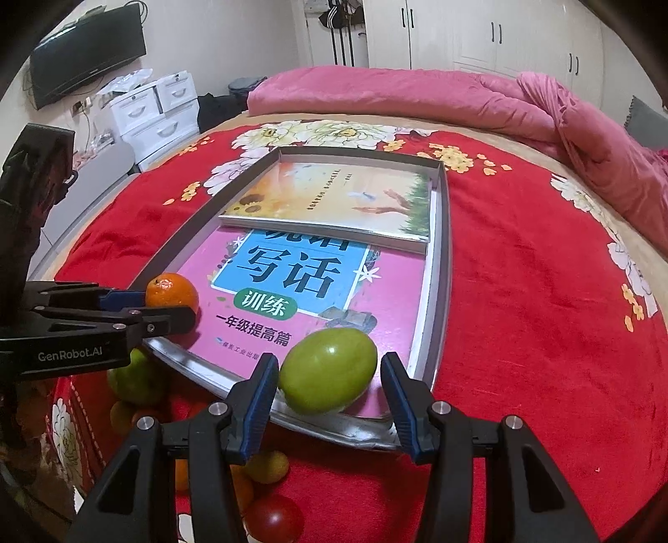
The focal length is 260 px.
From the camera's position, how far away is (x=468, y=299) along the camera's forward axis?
0.17 meters

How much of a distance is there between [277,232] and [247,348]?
11.7 cm

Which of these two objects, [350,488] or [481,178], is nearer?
[350,488]

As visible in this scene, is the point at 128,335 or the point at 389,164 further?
the point at 389,164

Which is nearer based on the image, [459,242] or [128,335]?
[128,335]

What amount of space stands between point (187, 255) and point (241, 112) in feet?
5.54

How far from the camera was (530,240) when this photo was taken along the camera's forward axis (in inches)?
7.44

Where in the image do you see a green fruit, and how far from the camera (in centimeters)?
(328, 370), 10.6 centimeters

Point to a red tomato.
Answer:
(274, 518)

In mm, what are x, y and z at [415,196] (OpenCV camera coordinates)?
(88, -100, 245)

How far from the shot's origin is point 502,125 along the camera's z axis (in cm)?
43.0

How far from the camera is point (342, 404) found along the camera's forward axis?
10.9 cm

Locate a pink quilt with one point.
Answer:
(543, 121)

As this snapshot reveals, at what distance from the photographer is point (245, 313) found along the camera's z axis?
175 millimetres

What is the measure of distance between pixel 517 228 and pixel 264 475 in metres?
0.29

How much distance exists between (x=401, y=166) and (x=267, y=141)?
0.25 metres

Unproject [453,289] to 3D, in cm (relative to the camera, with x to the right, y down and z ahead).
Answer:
(8.9, -0.2, 17.3)

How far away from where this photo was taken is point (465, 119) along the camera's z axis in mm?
460

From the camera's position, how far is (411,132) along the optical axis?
369 mm

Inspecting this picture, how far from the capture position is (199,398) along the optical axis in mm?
140
